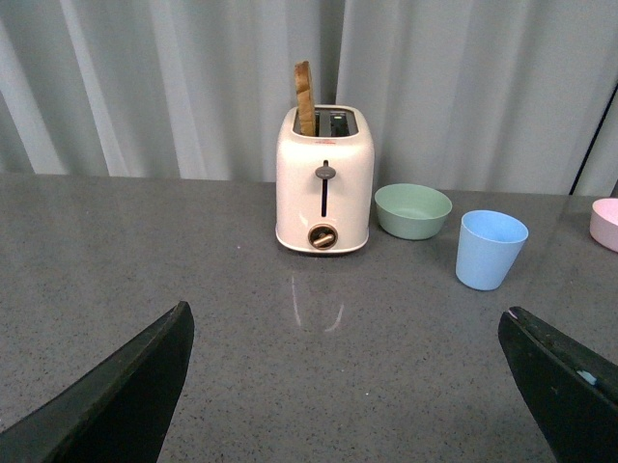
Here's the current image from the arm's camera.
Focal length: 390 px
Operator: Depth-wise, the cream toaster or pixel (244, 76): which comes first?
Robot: cream toaster
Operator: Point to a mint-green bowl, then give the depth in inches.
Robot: (412, 209), 26.2 in
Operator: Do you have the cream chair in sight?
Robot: no
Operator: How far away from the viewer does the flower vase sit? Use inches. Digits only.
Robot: no flower vase in view
